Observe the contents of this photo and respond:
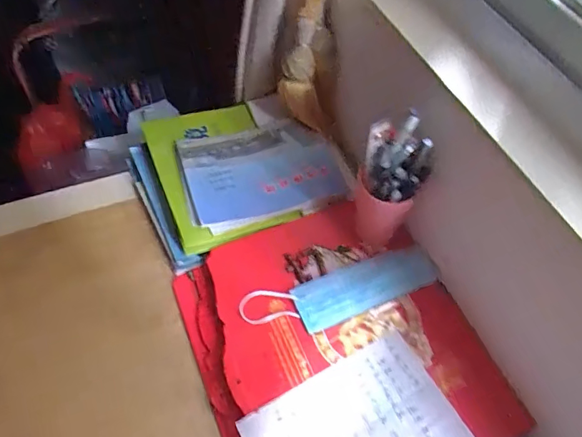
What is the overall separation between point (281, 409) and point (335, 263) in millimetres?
187

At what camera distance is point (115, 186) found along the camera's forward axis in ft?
2.156

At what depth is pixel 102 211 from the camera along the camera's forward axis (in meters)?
0.624

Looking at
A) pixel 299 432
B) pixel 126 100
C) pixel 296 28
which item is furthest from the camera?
pixel 126 100

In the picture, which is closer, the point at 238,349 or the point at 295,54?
the point at 238,349

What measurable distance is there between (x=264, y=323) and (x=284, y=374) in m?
0.062

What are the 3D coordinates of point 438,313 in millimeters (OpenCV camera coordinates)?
(174, 112, 535)

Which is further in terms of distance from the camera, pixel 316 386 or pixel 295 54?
pixel 295 54

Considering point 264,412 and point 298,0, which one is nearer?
point 264,412

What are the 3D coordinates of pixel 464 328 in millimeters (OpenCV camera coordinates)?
(203, 129, 530)

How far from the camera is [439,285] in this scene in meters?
0.548

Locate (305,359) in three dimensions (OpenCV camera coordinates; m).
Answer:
(0.016, 0.157, 0.502)

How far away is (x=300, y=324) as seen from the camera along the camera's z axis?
0.523 meters

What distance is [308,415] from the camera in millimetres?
470

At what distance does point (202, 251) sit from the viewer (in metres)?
0.575

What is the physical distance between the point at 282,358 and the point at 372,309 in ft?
0.398

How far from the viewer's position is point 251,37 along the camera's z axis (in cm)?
64.2

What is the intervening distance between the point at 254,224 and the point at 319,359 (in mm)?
188

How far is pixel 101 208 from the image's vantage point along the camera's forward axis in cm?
63.2

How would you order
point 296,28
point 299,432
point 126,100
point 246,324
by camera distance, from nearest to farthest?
point 299,432, point 246,324, point 296,28, point 126,100

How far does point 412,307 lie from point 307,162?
0.240 metres

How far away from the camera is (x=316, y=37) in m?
0.588

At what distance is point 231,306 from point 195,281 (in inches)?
2.83
